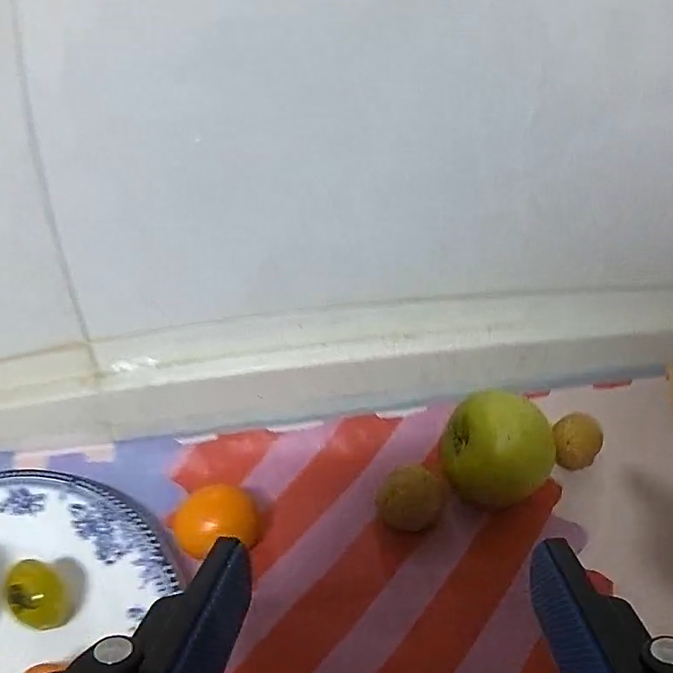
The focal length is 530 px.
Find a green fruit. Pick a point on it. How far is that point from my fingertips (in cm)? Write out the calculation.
Where the fingertips would meet: at (388, 549), depth ~ 13.1 cm
Green fruit: at (494, 444), depth ~ 20.9 cm
Ahead = object depth - fingertip depth = 20.9 - 13.1 = 7.8 cm
Right of the fingertips ~ 4.2 cm
Down from the fingertips ~ -2.1 cm
Total distance = sqrt(ahead**2 + right**2 + down**2) = sqrt(7.8**2 + 4.2**2 + (-2.1)**2) = 9.1 cm
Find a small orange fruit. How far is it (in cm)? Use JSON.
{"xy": [215, 511], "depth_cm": 20.0}
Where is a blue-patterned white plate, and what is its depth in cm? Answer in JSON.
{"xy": [81, 526], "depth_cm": 20.7}
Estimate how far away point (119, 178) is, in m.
0.182
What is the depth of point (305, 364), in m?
0.245
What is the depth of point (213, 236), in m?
0.209
